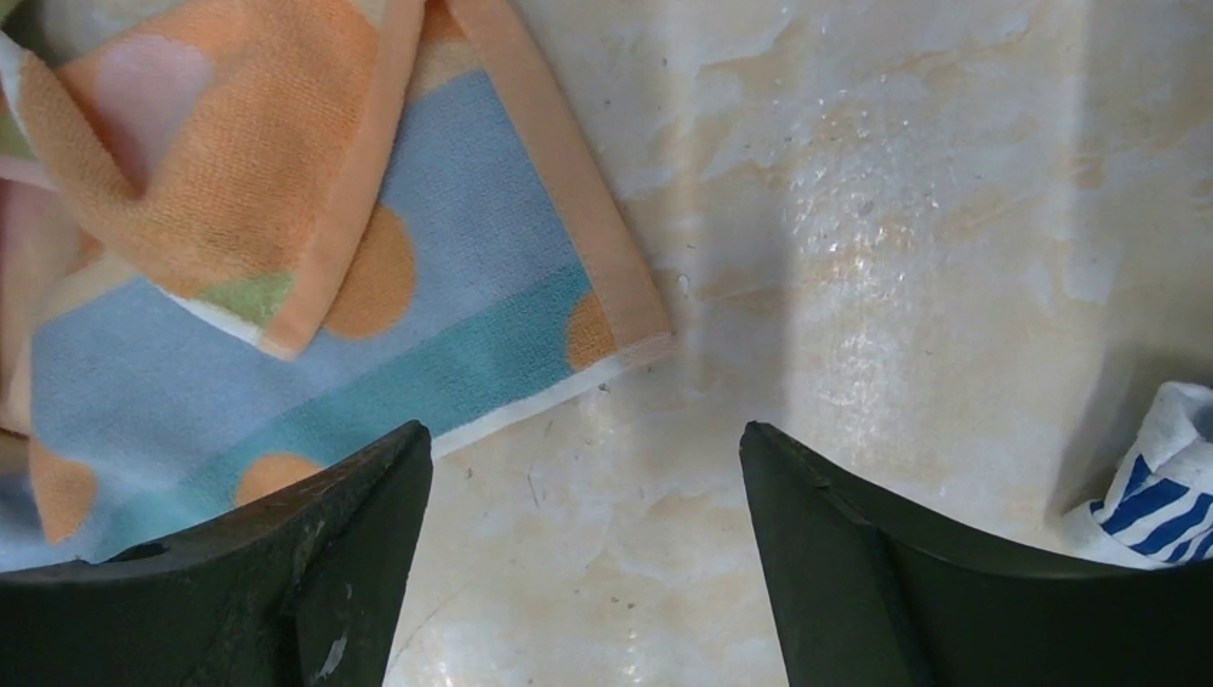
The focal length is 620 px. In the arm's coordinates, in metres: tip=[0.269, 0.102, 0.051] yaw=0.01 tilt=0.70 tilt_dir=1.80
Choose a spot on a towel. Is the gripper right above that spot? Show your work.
Towel: pixel (322, 258)
Spot straight below the gripper: (617, 389)
Gap right in the picture ≈ -0.089 m
Gap up in the picture ≈ 0.040 m
Picture right, in the arm's axes = (cos(yaw), sin(yaw)) = (cos(0.01), sin(0.01)) = (1.000, 0.010)
Picture up, in the arm's axes = (-sin(yaw), cos(yaw)) = (-0.010, 1.000)
Move = gap right × picture right + gap up × picture up = -0.089 × (1.000, 0.010) + 0.040 × (-0.010, 1.000) = (-0.089, 0.039) m
Target = tip + move = (0.269, 0.102) + (-0.089, 0.039) = (0.180, 0.141) m
Length of the move = √((-0.089)² + 0.039²) = 0.097 m
Lined up (within 0.02 m)? 0.097 ≥ 0.02, so no
